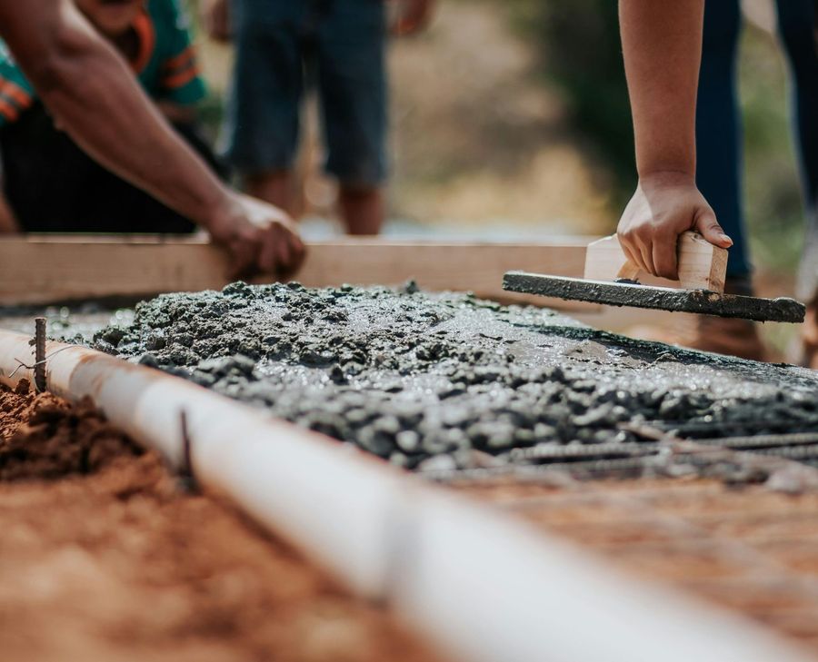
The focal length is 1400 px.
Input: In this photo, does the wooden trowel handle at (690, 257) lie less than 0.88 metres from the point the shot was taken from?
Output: No.
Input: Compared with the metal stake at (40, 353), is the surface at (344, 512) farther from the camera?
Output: No.
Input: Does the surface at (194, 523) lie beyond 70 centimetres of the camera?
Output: Yes.
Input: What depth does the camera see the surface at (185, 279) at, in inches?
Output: 74.0 inches.
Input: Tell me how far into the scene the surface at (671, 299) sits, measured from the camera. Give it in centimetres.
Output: 140.3 centimetres.
